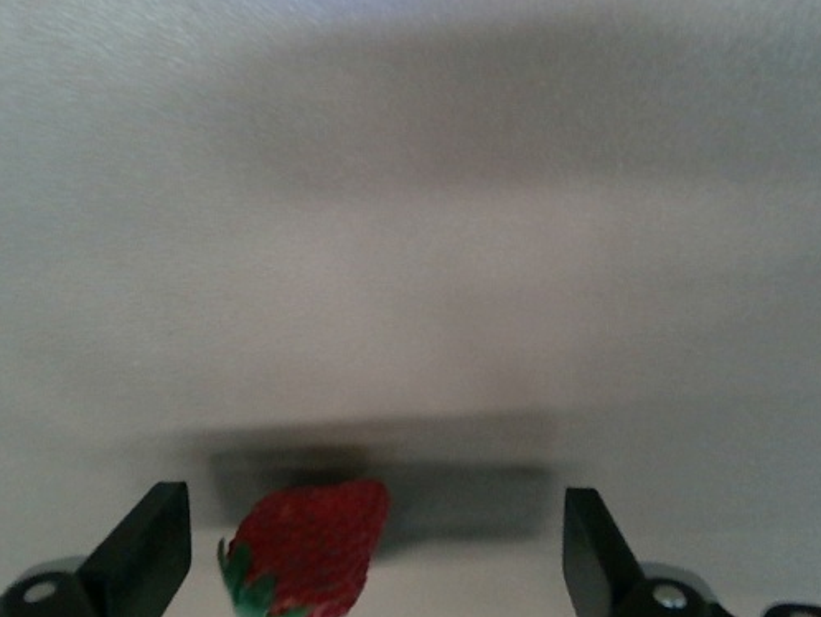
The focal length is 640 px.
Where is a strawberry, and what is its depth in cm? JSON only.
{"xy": [294, 565], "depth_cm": 13.1}
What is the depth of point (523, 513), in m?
0.153
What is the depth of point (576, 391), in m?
0.141
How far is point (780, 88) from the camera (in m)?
0.119
